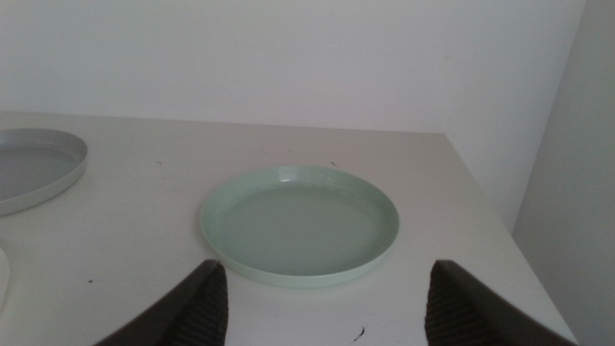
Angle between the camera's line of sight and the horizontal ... 28°
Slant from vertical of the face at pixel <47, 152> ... 86°
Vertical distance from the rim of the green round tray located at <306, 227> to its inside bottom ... 1.7 centimetres
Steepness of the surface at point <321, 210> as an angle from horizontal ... 1°
